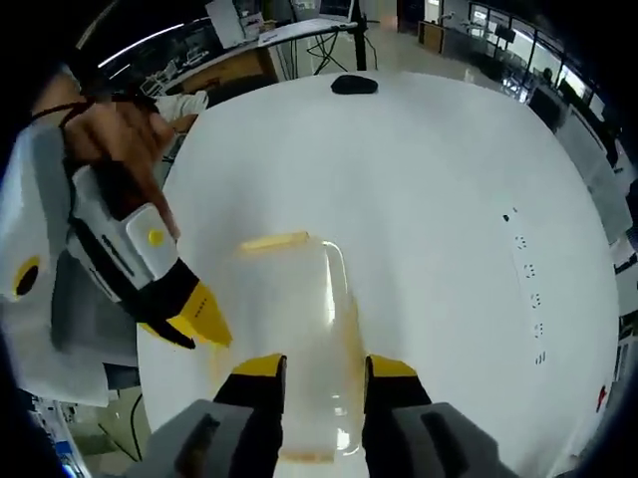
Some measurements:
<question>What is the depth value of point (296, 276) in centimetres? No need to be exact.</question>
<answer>23 centimeters</answer>
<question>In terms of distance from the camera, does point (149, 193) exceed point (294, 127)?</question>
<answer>No</answer>
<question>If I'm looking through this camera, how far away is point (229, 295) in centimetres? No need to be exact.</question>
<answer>23 centimeters</answer>
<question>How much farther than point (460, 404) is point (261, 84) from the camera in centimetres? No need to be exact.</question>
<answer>64 centimeters</answer>
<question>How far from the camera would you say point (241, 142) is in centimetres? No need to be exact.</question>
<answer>33 centimeters</answer>
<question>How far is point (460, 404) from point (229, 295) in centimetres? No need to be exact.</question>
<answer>30 centimeters</answer>
